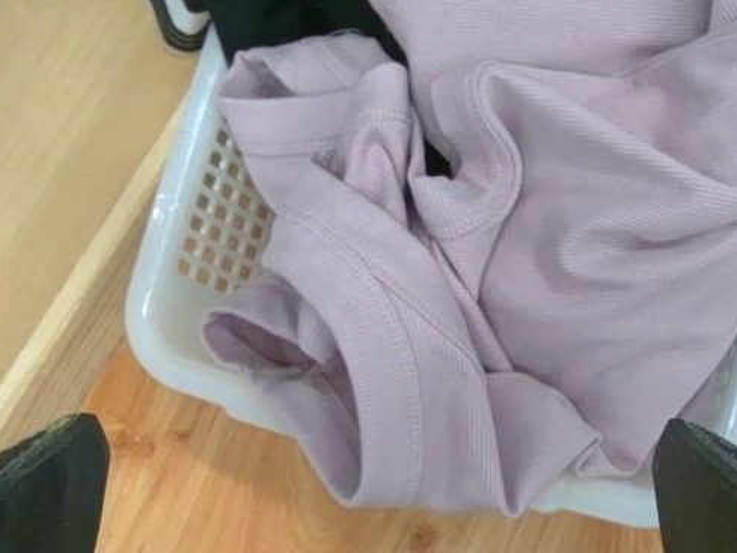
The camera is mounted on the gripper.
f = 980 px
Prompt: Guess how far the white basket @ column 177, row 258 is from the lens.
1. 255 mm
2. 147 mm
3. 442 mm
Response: 3.

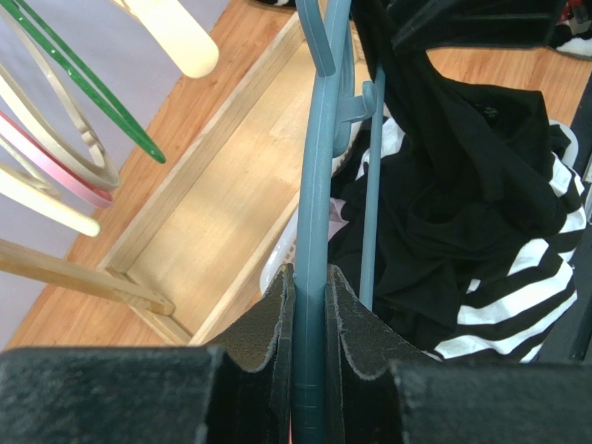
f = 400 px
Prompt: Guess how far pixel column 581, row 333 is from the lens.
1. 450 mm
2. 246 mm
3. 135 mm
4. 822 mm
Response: 1.

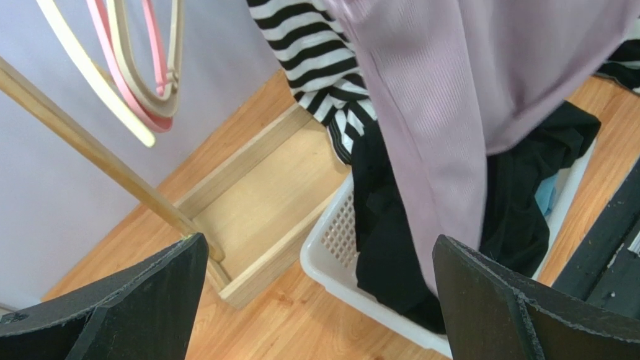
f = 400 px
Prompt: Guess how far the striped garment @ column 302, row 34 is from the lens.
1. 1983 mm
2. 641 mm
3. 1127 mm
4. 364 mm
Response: 2.

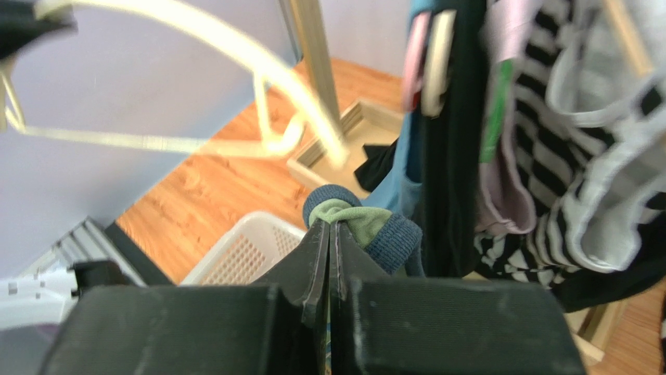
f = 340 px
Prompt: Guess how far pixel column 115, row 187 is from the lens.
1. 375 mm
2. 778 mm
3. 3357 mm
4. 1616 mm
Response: 2.

